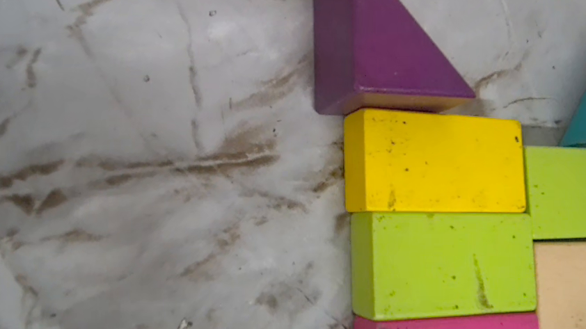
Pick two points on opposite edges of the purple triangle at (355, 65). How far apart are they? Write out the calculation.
Physical span ~ 3.7 cm
Opposite edges: (314, 99), (413, 19)
Span in the image = sqrt((413 - 314)**2 + (99 - 19)**2) = 127 px
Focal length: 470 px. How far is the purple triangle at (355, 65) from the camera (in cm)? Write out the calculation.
Depth = focal length * physical span / span in the image = 470 * 3.7 / 127 = 13.7 cm
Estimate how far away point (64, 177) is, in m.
0.130
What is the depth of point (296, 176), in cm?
15.1
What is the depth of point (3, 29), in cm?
13.0
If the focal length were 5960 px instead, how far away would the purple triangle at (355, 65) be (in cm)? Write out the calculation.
Depth = focal length * physical span / span in the image = 5960 * 3.7 / 127 = 173.6 cm
